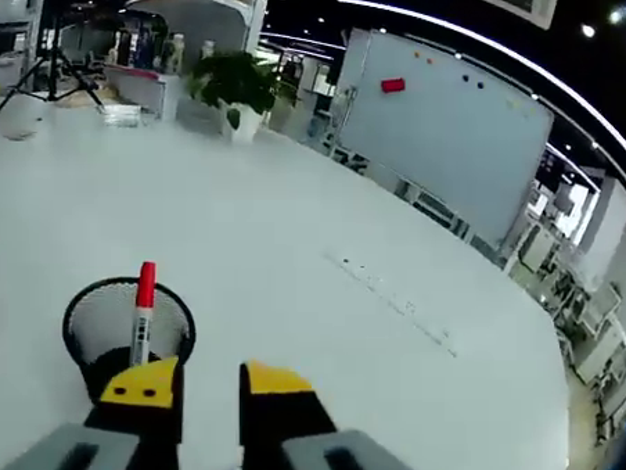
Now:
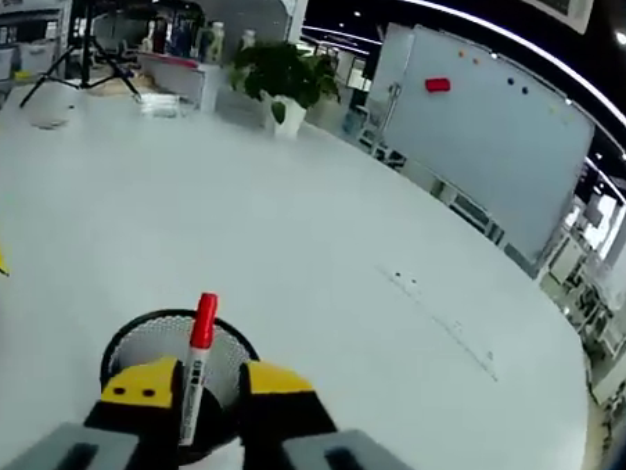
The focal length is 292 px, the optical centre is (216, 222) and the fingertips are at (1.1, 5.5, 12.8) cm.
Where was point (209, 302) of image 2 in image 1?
[149, 269]
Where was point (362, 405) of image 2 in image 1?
[328, 385]
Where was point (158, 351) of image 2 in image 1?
[113, 319]
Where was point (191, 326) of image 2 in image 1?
[136, 291]
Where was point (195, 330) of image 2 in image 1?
[139, 294]
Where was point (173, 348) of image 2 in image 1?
[122, 310]
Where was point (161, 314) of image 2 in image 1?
[110, 281]
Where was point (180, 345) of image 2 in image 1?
[130, 311]
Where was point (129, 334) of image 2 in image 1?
[82, 301]
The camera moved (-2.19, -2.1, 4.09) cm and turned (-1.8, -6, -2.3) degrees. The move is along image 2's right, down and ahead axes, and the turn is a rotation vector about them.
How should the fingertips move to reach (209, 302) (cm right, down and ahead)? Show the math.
Same point in image 1: (149, 269)
Lens distortion: small
With the camera's turn undone = (149, 269) rotated by (1.8, 6, 2.3) degrees = (179, 257)
Shift in y = 257 - 302 = -45 px
Pixels from centre = 257 - 222 = 35 px
Depth = (focal length · move down - pixels from centre · move ahead) / shift = (292 · (-2.1) - 35 · 4.09) / (-45) = (-613.2 - 143.15) / (-45) = -756.35 / (-45) = 16.8 cm
Right of the camera = (x - centre x) · depth / focal length = (209 - 216) · 16.8 / 292 = -0.4 cm
Down from the camera = (y - centre y) · depth / focal length = (302 - 222) · 16.8 / 292 = 4.6 cm
From the fingertips = (right, down, depth) - fingertips = (-0.4, 4.6, 16.8) - (1.1, 5.5, 12.8) = (-1.5, -0.9, 4.0) cm
Would the fingertips close on that exact spot? no
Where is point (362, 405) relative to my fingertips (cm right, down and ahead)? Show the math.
Same point in image 1: (328, 385)
Lens distortion: too large to triangulate
Estimated depth ≈ 21.5 cm
Right of the camera ≈ 14.1 cm
Down from the camera ≈ 17.6 cm
From the fingertips = (right, down, depth) - fingertips = (14.1, 17.6, 21.5) - (1.1, 5.5, 12.8) = (13.0, 12.1, 8.7) cm
Would the fingertips close on that exact spot? no
